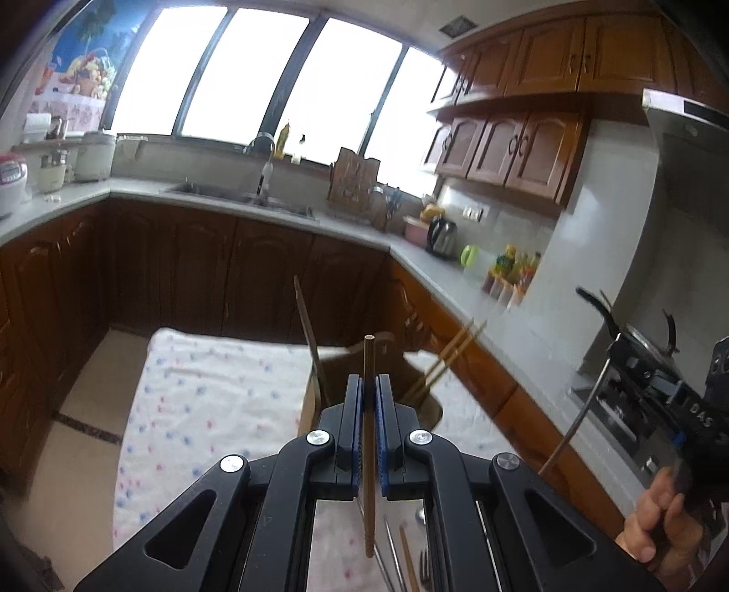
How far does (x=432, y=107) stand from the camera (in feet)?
4.917

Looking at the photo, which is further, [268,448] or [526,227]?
[526,227]

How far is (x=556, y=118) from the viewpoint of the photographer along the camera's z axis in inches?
32.08

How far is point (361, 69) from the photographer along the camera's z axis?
1331mm

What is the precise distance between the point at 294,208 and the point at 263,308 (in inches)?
23.67

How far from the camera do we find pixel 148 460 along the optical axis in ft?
0.736

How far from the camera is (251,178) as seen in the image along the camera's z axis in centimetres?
142.9

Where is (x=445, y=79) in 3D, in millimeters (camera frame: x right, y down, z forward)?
(534, -1465, 1396)

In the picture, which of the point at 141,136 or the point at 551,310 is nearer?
the point at 551,310

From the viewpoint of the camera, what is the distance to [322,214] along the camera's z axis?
1497mm

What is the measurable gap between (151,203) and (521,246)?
68.54 inches

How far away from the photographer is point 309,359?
0.518 meters

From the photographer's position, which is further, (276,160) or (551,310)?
(276,160)

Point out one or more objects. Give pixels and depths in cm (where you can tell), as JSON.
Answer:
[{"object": "brown wooden chopstick", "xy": [369, 360]}, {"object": "pan", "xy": [638, 337]}, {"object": "sink", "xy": [237, 196]}, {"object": "kettle", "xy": [441, 237], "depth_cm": 153.8}, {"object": "rice cooker", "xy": [12, 180]}, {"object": "dark utensil", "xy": [310, 337]}]

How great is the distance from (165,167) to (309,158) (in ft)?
2.902

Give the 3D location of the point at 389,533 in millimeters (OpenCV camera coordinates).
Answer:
(29, 252, 247)

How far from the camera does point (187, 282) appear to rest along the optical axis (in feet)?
3.481

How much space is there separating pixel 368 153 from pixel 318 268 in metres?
0.897
